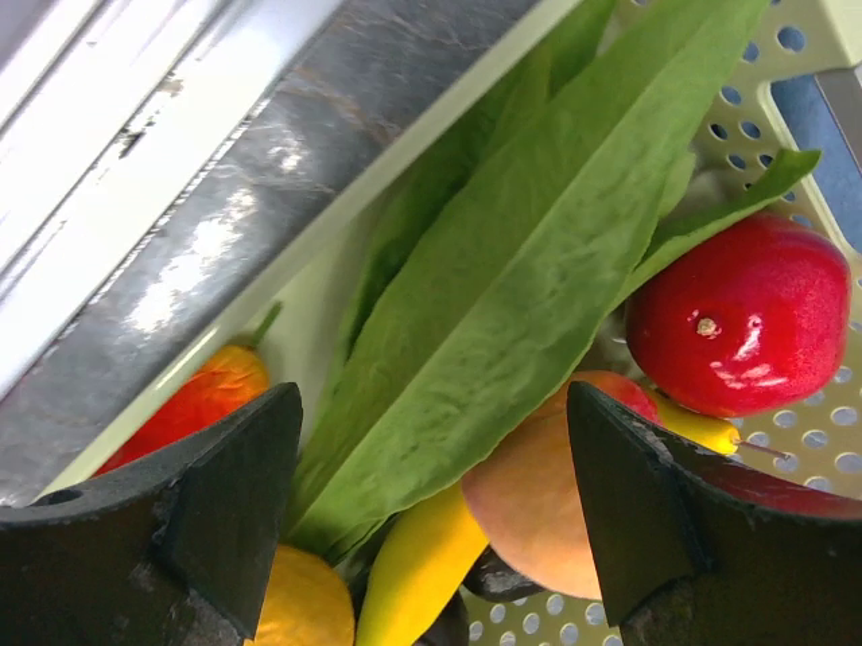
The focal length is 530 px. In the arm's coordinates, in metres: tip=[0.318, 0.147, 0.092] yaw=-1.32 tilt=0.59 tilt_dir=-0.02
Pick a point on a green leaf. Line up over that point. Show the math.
Green leaf: at (486, 319)
Going straight down, the gripper lands at: (419, 362)
Error right in the image ≈ 0.019 m
Error up in the image ≈ 0.016 m
Image right, in the arm's axes = (cos(yaw), sin(yaw)) = (cos(-1.32), sin(-1.32)) = (0.248, -0.969)
Image up, in the arm's axes = (-sin(yaw), cos(yaw)) = (0.969, 0.248)
Move = error right * image right + error up * image up = 0.019 * (0.248, -0.969) + 0.016 * (0.969, 0.248) = (0.020, -0.014) m
New position = tip + move = (0.318, 0.147) + (0.020, -0.014) = (0.338, 0.133) m
Length of the move = sqrt(0.020^2 + (-0.014)^2) = 0.024 m
Lined up already (within 0.02 m)? 0.024 >= 0.02, so no
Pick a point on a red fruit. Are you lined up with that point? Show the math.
Red fruit: at (737, 330)
Going straight down, the gripper lands at: (419, 362)
Error right in the image ≈ 0.102 m
Error up in the image ≈ 0.009 m
Image right, in the arm's axes = (cos(yaw), sin(yaw)) = (cos(-1.32), sin(-1.32)) = (0.248, -0.969)
Image up, in the arm's axes = (-sin(yaw), cos(yaw)) = (0.969, 0.248)
Move = error right * image right + error up * image up = 0.102 * (0.248, -0.969) + 0.009 * (0.969, 0.248) = (0.034, -0.097) m
New position = tip + move = (0.318, 0.147) + (0.034, -0.097) = (0.352, 0.050) m
Length of the move = sqrt(0.034^2 + (-0.097)^2) = 0.103 m
Lined up (within 0.02 m)? 0.103 >= 0.02, so no
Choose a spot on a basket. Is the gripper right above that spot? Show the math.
Basket: at (806, 37)
Going straight down, the gripper lands at: (419, 362)
Error right in the image ≈ 0.101 m
Error up in the image ≈ 0.094 m
Image right, in the arm's axes = (cos(yaw), sin(yaw)) = (cos(-1.32), sin(-1.32)) = (0.248, -0.969)
Image up, in the arm's axes = (-sin(yaw), cos(yaw)) = (0.969, 0.248)
Move = error right * image right + error up * image up = 0.101 * (0.248, -0.969) + 0.094 * (0.969, 0.248) = (0.116, -0.075) m
New position = tip + move = (0.318, 0.147) + (0.116, -0.075) = (0.434, 0.072) m
Length of the move = sqrt(0.116^2 + (-0.075)^2) = 0.138 m
Lined up (within 0.02 m)? 0.138 >= 0.02, so no
